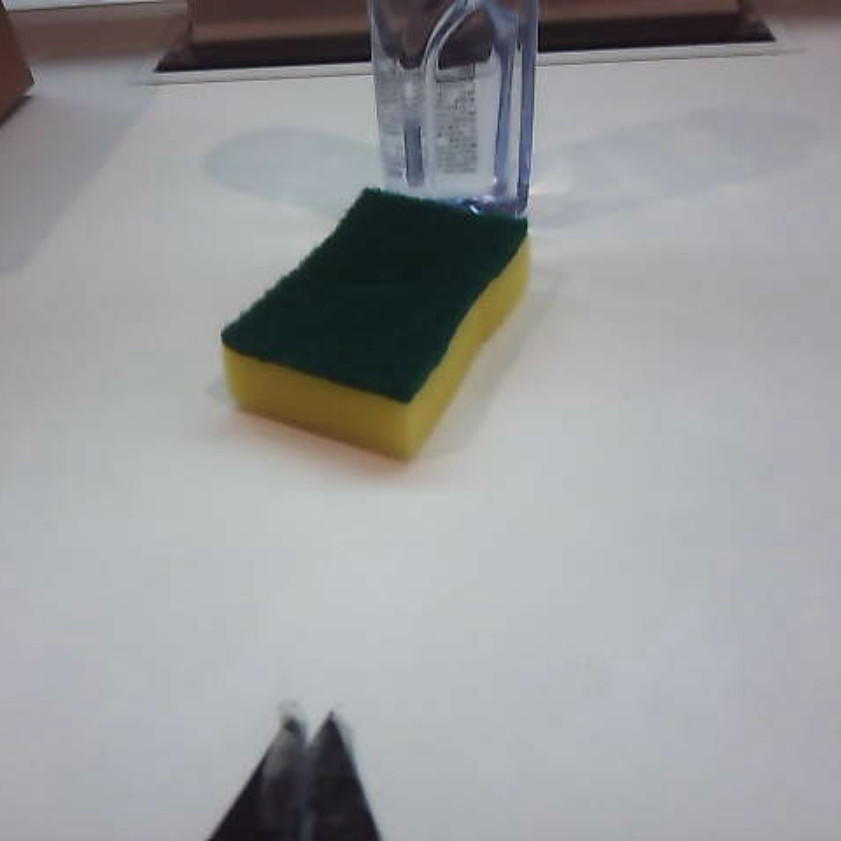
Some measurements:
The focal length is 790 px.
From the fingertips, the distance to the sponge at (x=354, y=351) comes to 163mm.
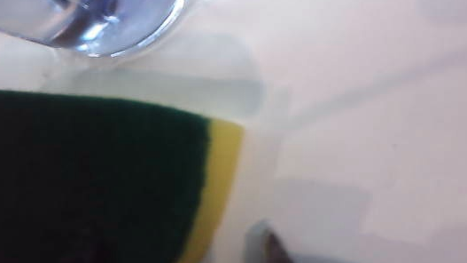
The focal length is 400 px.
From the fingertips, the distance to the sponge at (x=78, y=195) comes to 29mm.
